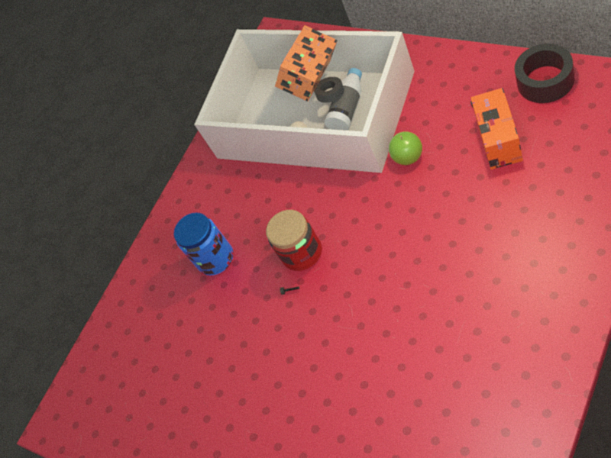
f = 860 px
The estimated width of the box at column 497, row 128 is 0.06m.
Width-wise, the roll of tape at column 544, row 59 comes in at 0.11m.
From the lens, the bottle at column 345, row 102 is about 1.76m away.
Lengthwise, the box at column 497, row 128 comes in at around 0.14m.
